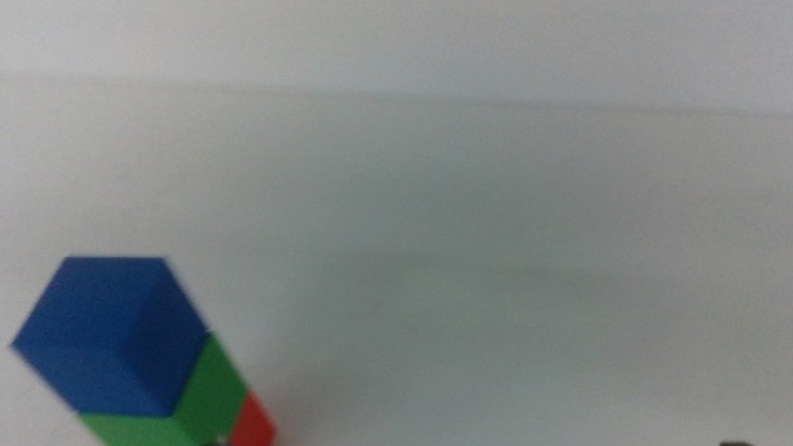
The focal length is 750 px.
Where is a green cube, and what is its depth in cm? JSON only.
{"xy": [151, 441], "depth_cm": 35.2}
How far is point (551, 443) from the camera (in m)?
0.41
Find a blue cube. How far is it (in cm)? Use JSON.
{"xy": [112, 334], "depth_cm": 29.9}
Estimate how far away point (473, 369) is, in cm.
44.7
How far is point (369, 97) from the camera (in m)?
0.64
